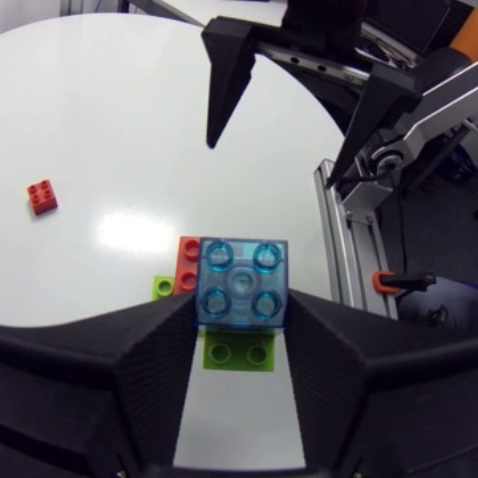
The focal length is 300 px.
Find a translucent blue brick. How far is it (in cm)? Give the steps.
Pixel: (242, 280)
Opposite edges: (197, 281), (287, 285)
Size in pixels = sqrt((287 - 197)**2 + (285 - 281)**2) = 90 px
Actual size ~ 3.0 cm
Depth = focal length * actual size / size in pixels = 300 * 3.0 / 90 = 10.0 cm
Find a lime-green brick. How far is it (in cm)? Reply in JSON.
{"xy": [162, 283], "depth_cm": 14.6}
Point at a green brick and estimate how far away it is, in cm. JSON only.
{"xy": [239, 352], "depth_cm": 11.1}
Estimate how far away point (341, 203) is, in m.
0.412
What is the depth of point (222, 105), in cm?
17.9
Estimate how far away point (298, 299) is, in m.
0.085
